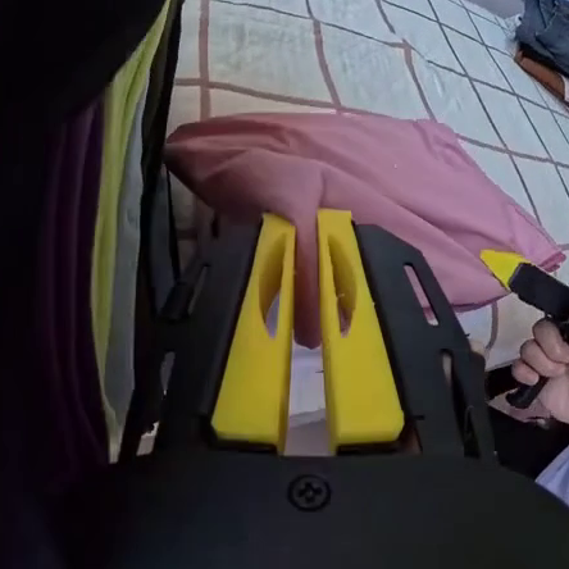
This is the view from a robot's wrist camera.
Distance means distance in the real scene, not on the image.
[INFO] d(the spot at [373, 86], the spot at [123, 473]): 59.6 cm
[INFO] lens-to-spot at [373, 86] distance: 50.7 cm
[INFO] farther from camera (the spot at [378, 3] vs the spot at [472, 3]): The spot at [472, 3]
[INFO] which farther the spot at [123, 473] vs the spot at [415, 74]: The spot at [415, 74]
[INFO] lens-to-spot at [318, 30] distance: 50.2 cm
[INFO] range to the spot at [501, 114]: 64.0 cm
